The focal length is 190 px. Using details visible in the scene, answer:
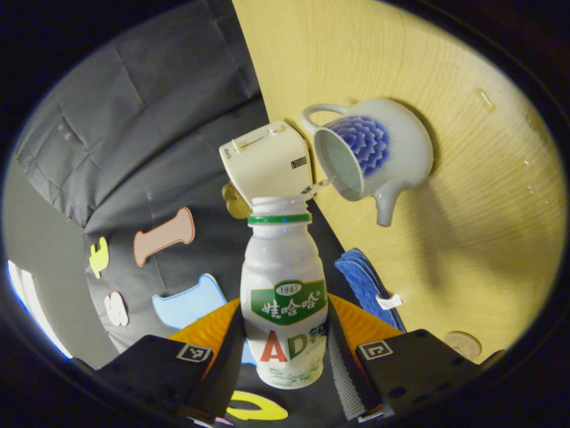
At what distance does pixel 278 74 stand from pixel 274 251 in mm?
344

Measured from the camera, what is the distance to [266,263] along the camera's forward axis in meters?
0.100

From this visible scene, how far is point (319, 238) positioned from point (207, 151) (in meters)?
0.546

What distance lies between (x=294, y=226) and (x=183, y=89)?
611 mm

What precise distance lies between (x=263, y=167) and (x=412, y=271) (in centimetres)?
31.9

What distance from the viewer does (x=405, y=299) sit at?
0.836ft

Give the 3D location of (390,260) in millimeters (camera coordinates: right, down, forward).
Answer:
(173, 85, 269)

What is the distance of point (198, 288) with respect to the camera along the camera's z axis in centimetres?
49.6

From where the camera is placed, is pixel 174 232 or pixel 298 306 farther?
pixel 174 232

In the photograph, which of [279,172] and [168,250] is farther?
[168,250]

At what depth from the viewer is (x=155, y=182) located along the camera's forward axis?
2.105 ft

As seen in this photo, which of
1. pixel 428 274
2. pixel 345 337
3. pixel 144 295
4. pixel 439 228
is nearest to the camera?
pixel 345 337

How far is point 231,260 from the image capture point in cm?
52.9

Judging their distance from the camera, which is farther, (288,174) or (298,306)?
(288,174)

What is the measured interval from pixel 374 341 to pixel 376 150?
4.62 inches

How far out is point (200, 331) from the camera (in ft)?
0.266

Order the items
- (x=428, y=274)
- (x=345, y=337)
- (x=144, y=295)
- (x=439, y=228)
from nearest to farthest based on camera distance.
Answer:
(x=345, y=337), (x=439, y=228), (x=428, y=274), (x=144, y=295)

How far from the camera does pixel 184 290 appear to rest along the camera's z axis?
49.4cm

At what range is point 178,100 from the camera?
399mm

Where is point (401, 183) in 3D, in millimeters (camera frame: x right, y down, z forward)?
(79, -24, 110)

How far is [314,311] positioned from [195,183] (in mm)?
671

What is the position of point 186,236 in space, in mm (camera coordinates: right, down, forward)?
(-331, 84, 571)

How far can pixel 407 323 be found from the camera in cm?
26.7
